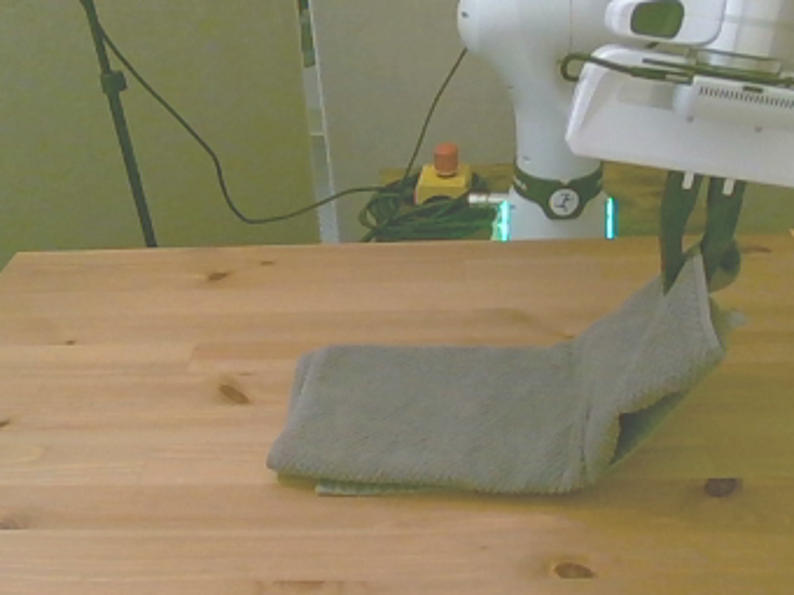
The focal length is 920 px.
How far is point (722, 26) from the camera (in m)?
0.557
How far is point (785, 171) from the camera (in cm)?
60.4
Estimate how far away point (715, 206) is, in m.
0.624
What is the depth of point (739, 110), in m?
0.596
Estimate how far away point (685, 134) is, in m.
0.602
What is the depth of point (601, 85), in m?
0.592
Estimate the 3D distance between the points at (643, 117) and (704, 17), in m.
0.073
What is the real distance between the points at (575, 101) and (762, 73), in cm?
11.6
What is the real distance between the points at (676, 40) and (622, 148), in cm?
7.6
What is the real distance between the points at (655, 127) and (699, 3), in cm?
8.1
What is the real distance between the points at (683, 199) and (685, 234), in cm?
2.5
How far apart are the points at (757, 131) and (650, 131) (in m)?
0.069
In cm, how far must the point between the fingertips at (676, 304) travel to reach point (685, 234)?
5.6
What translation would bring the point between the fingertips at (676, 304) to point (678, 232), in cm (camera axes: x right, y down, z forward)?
-0.7, -5.0, -2.9
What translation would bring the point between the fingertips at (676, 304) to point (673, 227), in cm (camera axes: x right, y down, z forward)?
-1.0, -5.3, -3.0
